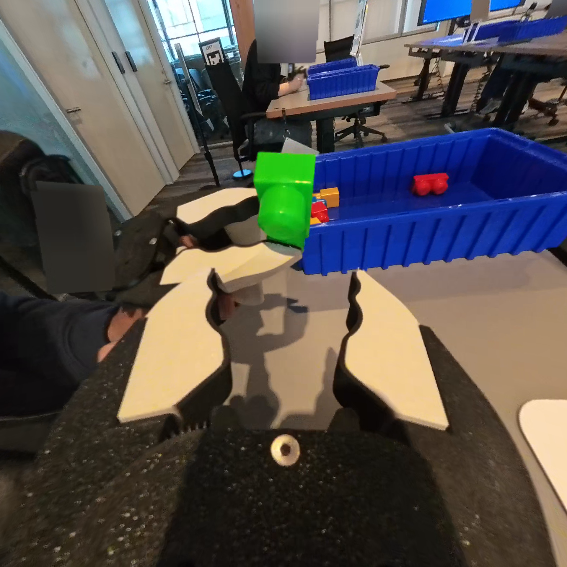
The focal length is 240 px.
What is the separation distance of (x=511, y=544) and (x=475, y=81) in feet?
20.963

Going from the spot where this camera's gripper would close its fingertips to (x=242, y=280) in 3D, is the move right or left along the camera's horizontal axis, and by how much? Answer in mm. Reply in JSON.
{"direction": "left", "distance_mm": 26}

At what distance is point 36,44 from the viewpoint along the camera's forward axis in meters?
1.596

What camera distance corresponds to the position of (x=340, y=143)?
121.54 inches

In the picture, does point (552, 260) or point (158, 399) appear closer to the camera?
point (158, 399)

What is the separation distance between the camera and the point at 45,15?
1.672m

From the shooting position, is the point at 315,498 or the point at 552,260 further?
the point at 552,260

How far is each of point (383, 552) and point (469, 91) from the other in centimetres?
582.8

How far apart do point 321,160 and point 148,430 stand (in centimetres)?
54.2

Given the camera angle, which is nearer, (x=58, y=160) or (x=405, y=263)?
(x=58, y=160)

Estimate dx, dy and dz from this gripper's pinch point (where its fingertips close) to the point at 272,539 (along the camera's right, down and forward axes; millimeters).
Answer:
(-2, 50, -106)

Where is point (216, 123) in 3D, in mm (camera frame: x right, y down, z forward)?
(-1208, -2879, 4276)

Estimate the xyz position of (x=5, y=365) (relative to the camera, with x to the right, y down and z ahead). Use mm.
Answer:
(-291, 86, 249)

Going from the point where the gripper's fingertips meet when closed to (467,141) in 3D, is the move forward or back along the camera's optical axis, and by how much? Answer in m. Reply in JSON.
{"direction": "forward", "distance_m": 0.326}

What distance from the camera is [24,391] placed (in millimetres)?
246

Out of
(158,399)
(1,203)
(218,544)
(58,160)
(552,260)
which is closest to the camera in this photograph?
(218,544)

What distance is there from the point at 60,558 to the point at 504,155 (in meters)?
0.653

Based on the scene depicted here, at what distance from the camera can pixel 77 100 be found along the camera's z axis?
1.873 metres

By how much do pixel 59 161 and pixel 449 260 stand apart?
1.481 feet

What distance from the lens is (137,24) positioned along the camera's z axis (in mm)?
2669

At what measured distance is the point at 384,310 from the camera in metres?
0.097

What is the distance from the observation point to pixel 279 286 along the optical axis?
389 millimetres

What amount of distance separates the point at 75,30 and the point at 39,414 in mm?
3052

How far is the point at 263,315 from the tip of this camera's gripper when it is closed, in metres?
0.216

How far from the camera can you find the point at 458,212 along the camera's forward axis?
29.7 centimetres

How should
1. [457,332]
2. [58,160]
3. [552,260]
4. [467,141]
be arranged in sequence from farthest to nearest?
[467,141] → [552,260] → [457,332] → [58,160]

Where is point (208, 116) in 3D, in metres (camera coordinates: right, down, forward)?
(-1.328, -2.967, 4.219)
